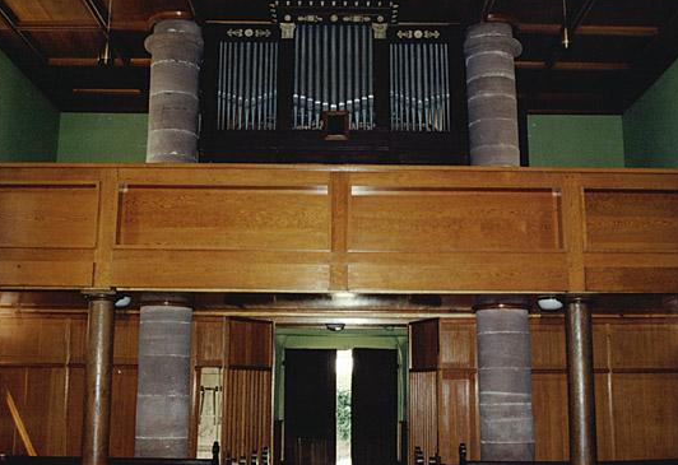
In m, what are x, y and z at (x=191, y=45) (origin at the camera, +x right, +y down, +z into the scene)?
(-2.03, -2.59, 10.94)

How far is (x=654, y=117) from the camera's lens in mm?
12592

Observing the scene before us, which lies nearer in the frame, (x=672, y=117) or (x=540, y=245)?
(x=540, y=245)

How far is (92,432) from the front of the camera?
8353 mm

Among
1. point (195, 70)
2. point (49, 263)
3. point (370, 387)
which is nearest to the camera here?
point (49, 263)

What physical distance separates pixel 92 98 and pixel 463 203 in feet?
25.3

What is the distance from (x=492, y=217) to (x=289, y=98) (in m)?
3.78

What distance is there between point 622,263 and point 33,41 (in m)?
8.73

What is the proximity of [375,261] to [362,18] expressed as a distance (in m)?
4.10

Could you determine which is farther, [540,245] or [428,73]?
[428,73]

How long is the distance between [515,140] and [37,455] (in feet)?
26.8

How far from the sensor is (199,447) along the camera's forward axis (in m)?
11.7

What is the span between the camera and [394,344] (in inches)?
686

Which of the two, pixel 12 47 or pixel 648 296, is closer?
pixel 648 296

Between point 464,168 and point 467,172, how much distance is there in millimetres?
64

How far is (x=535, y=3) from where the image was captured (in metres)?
10.7

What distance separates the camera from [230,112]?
35.8 ft

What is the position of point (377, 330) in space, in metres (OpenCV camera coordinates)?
(0.80, 2.03, 16.49)

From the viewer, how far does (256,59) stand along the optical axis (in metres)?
11.2

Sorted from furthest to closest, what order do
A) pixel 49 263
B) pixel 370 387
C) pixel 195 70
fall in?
pixel 370 387
pixel 195 70
pixel 49 263

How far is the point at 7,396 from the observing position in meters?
11.7

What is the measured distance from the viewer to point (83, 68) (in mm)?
12511

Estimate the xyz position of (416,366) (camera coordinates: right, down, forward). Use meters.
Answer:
(1.22, 2.12, 12.64)
